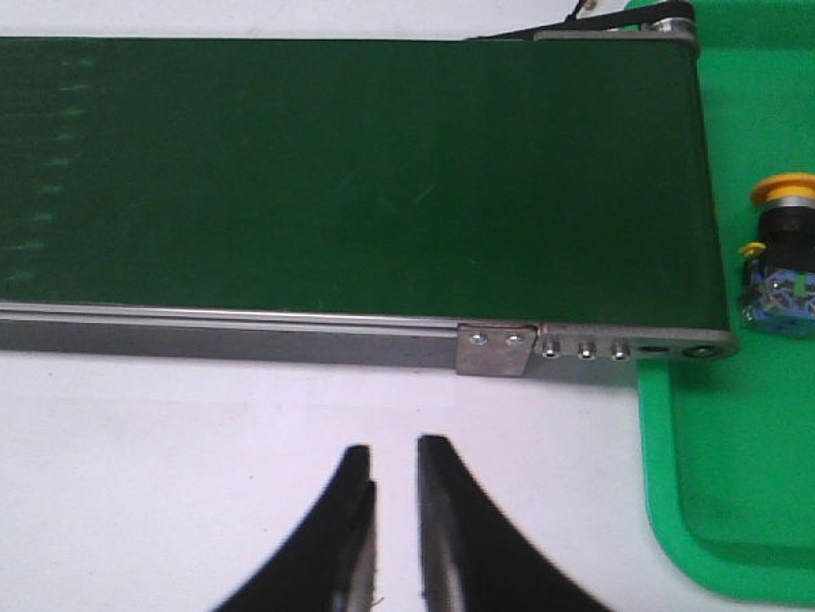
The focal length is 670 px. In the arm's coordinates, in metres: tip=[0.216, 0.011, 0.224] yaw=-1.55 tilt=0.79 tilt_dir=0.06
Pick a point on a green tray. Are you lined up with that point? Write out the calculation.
Green tray: at (735, 428)
Going straight down, the gripper lands at: (426, 557)
Gap right in the picture ~ 0.148 m
Gap up in the picture ~ 0.061 m
Picture right, in the arm's axes = (cos(yaw), sin(yaw)) = (cos(-1.55), sin(-1.55)) = (0.021, -1.000)
Picture up, in the arm's axes = (-sin(yaw), cos(yaw)) = (1.000, 0.021)
Move = gap right * picture right + gap up * picture up = 0.148 * (0.021, -1.000) + 0.061 * (1.000, 0.021) = (0.064, -0.147) m
New position = tip + move = (0.216, 0.011) + (0.064, -0.147) = (0.280, -0.136) m
Distance to move = sqrt(0.064**2 + (-0.147)**2) = 0.160 m
Lined up (within 0.02 m)? 0.160 >= 0.02, so no
